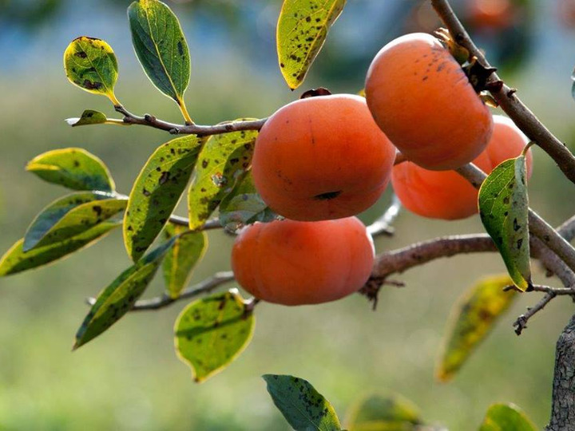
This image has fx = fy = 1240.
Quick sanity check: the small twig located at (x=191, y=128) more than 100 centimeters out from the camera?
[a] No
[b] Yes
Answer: [a]
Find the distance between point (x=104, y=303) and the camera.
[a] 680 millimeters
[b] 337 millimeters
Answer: [a]
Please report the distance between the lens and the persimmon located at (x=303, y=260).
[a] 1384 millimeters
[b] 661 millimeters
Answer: [b]
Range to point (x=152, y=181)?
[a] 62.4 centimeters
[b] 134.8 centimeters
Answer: [a]
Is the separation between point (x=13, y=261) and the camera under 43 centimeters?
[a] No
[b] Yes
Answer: [a]
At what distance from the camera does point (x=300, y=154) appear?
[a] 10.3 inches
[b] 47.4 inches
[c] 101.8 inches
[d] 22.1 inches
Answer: [d]
